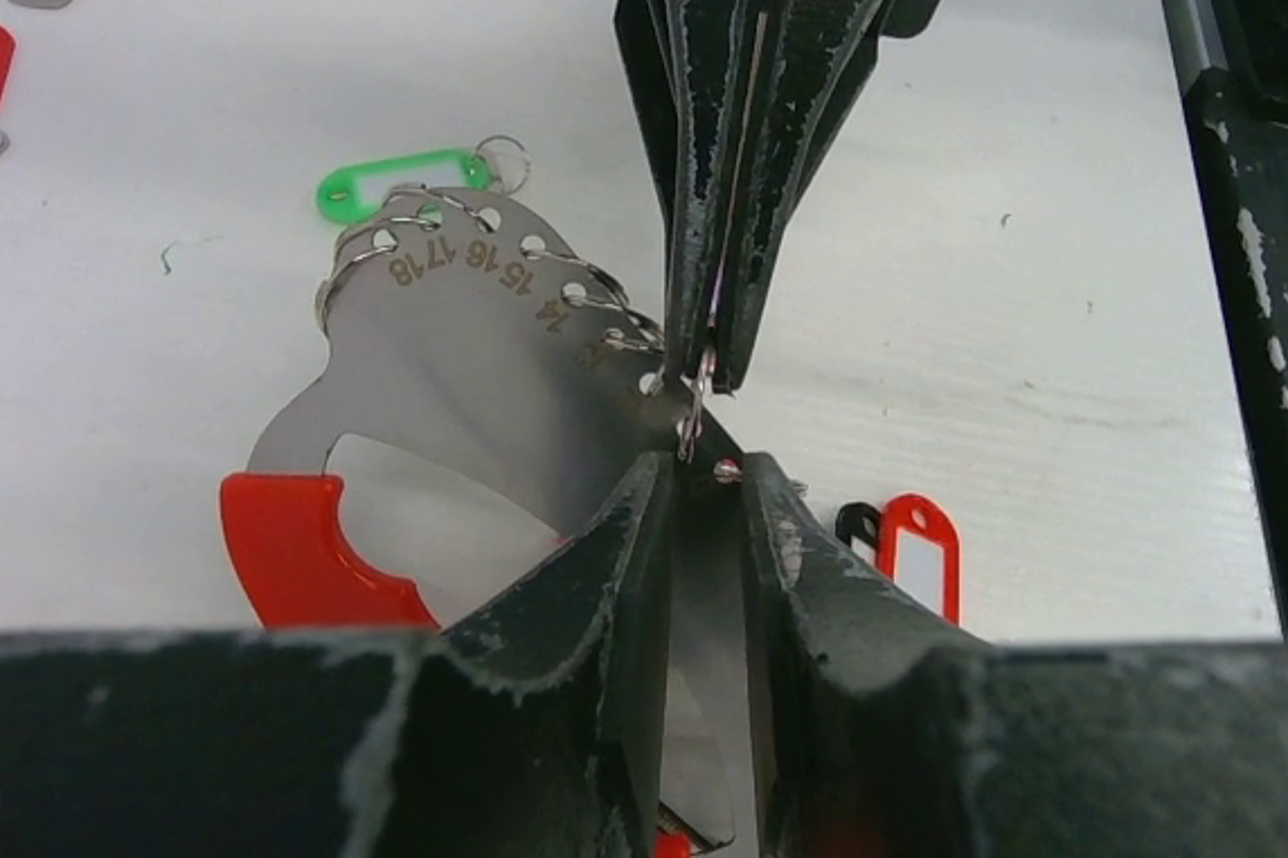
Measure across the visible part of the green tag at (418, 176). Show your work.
True size ~ 4.8 cm
Edge pixels: (319, 203), (482, 160)
Apparent size = sqrt((482 - 319)**2 + (203 - 160)**2) = 169 px
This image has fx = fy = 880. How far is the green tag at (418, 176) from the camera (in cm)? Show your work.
Depth = focal length * true size / apparent size = 880 * 4.8 / 169 = 25.0 cm
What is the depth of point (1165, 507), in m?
0.234
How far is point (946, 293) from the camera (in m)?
0.264
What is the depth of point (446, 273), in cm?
14.2
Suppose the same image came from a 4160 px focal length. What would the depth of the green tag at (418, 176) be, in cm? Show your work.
Depth = focal length * true size / apparent size = 4160 * 4.8 / 169 = 118.2 cm
